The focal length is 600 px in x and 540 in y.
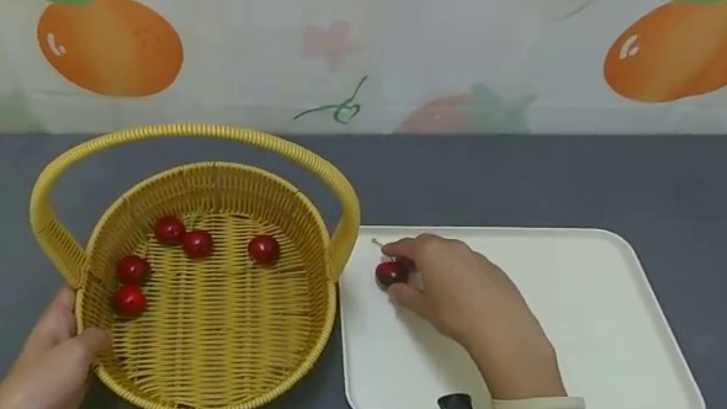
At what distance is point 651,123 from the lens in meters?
0.790

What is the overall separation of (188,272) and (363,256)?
0.182m

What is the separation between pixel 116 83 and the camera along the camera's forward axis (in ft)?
2.120

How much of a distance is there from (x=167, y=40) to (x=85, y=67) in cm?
10.8

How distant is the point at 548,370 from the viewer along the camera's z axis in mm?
469

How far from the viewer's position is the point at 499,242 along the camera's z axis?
25.47 inches

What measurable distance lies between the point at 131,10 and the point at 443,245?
39.6 cm

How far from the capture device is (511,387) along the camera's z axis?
0.459 m

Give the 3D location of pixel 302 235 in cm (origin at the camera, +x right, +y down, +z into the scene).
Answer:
(-6.5, 3.6, 62.6)

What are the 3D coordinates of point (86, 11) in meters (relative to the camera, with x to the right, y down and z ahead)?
(-0.278, -0.216, 0.549)

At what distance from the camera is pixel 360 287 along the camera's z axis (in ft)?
2.036

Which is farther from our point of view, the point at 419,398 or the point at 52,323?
the point at 419,398

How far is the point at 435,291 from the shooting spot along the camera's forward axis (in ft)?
1.682

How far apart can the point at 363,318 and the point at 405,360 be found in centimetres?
5.8

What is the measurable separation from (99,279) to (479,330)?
33.5 centimetres

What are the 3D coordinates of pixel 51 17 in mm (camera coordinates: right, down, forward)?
(-321, -214, 556)

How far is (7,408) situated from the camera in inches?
15.28

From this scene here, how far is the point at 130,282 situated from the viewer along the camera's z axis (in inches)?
22.45

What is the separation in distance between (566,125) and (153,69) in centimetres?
50.2
